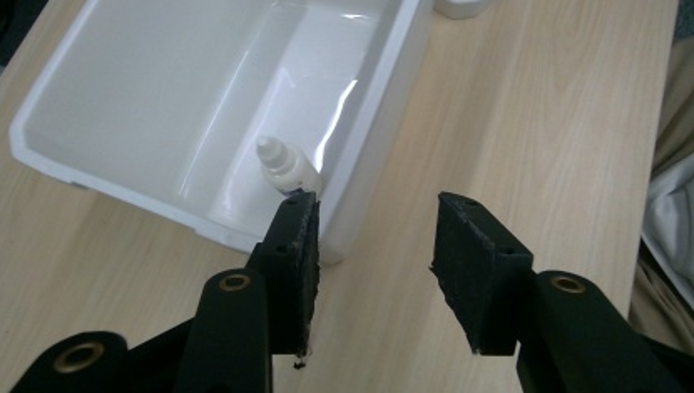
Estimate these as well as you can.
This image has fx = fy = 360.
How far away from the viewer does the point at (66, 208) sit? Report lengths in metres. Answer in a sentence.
The distance between the lens and the point at (66, 208) is 0.320 metres.

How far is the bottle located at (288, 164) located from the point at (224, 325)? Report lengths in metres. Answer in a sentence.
The vector from the bottle located at (288, 164) to the point at (224, 325) has a length of 0.180 metres.

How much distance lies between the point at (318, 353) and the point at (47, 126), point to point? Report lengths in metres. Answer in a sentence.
The Euclidean distance from the point at (318, 353) to the point at (47, 126) measures 0.218 metres.

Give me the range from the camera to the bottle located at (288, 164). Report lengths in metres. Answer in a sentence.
The bottle located at (288, 164) lies at roughly 0.232 metres from the camera.

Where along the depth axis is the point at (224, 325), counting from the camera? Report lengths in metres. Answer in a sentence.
The camera's distance to the point at (224, 325) comes out to 0.057 metres.

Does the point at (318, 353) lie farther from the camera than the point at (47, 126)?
Yes

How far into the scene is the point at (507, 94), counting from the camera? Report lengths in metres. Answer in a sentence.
From the lens, the point at (507, 94) is about 0.285 metres away.

